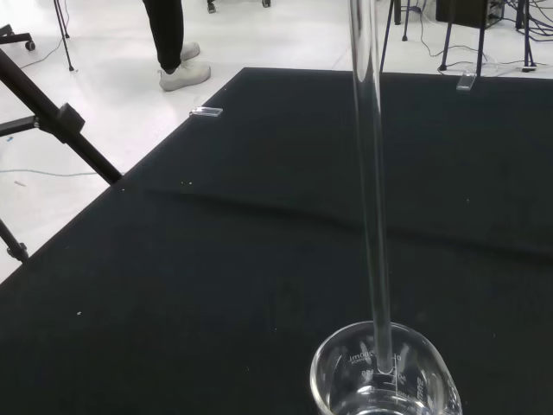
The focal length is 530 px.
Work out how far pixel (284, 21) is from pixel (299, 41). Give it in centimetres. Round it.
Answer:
I'd say 36 centimetres.
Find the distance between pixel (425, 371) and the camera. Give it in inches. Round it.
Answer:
Roughly 11 inches.
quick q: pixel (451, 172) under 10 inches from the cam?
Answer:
no
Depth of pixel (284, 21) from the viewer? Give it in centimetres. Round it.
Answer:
It's roughly 319 centimetres from the lens.
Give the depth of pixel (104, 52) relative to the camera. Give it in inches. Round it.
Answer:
Depth: 127 inches.
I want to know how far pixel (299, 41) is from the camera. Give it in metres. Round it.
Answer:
Pixel (299, 41) sits about 2.90 metres away.
